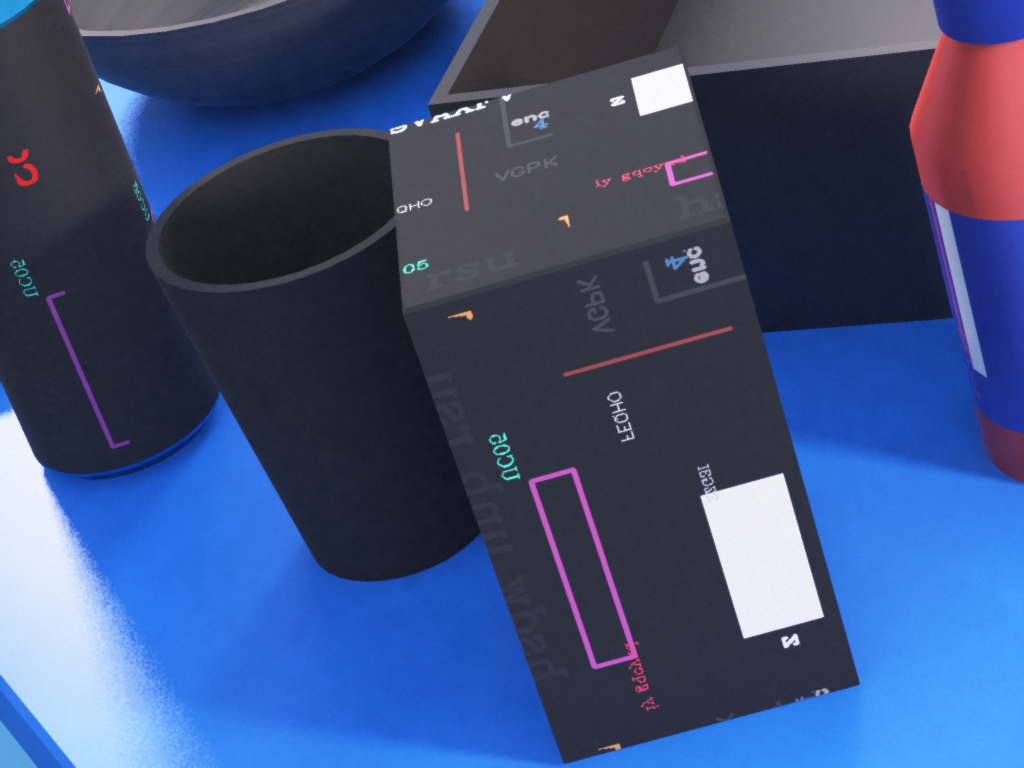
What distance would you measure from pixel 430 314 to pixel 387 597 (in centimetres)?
14.5

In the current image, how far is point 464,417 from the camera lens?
573mm

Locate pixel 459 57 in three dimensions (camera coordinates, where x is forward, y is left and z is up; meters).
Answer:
(0.740, 0.013, 0.082)

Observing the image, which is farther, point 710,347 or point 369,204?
point 369,204

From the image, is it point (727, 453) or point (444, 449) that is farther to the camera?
point (444, 449)

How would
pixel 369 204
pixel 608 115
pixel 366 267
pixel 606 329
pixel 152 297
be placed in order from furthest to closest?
1. pixel 152 297
2. pixel 369 204
3. pixel 366 267
4. pixel 608 115
5. pixel 606 329

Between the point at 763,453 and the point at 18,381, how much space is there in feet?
0.801

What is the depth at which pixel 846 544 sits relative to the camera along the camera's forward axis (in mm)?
657

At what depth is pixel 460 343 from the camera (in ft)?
1.850

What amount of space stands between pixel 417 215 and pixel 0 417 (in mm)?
256

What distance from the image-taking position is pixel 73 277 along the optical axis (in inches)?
28.75

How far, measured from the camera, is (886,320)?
2.378 feet

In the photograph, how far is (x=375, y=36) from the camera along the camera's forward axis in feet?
2.910

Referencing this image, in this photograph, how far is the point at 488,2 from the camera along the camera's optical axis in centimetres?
76.2

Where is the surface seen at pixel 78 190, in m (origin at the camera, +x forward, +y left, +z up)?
(0.723, 0.107, 0.048)

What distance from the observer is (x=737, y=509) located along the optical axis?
0.589 metres

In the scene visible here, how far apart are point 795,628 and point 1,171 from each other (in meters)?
0.234

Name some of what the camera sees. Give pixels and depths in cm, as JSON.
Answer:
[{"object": "cup", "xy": [318, 347], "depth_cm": 64.9}]
